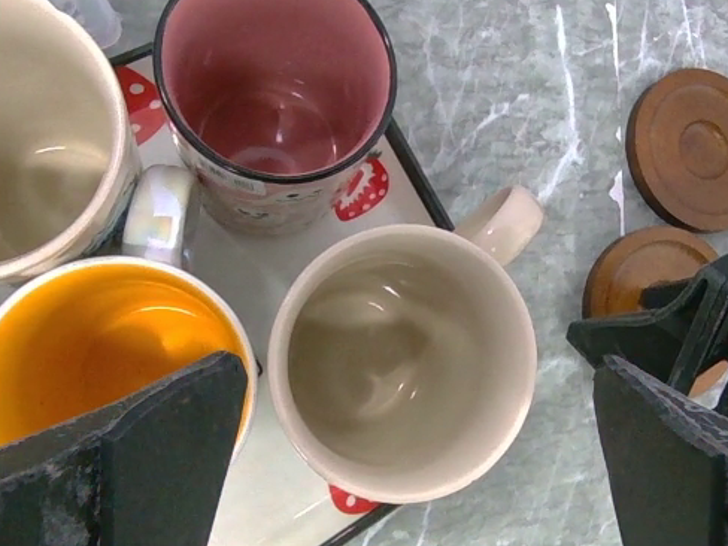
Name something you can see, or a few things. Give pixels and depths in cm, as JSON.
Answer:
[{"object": "cups", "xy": [400, 360], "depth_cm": 34.0}]

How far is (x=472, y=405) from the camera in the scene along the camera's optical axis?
0.824 feet

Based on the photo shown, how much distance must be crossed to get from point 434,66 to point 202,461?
309mm

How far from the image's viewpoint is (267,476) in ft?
1.099

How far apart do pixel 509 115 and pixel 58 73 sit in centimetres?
24.4

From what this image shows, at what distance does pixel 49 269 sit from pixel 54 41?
7.4 centimetres

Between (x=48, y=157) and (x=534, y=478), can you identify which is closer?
(x=48, y=157)

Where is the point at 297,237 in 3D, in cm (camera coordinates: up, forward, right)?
(1.9, 35.3, -3.4)

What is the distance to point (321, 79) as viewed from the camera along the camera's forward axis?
317 millimetres

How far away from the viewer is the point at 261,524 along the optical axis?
0.331 meters

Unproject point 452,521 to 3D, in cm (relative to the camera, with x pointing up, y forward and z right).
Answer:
(-13.9, 35.3, 5.0)

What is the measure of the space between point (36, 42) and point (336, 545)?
256mm

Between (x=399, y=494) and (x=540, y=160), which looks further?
(x=540, y=160)

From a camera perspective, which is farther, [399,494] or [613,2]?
[613,2]

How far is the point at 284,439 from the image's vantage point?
1.110 feet

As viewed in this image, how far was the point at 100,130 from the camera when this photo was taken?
301 mm

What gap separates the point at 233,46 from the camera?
288 millimetres

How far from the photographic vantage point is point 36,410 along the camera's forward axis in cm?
25.3
